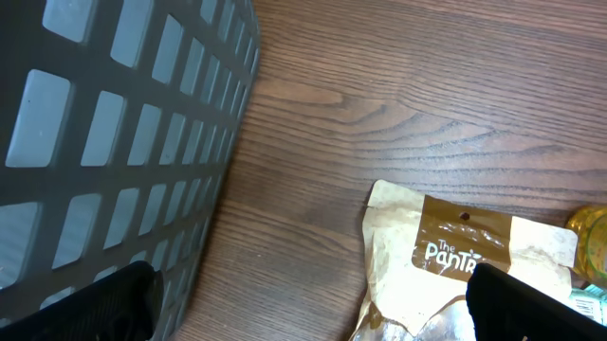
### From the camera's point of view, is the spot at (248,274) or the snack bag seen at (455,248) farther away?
spot at (248,274)

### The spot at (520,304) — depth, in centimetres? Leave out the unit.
7.1

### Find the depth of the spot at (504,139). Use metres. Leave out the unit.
0.258

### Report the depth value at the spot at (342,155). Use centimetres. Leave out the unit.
27.8

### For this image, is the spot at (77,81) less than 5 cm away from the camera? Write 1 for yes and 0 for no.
0

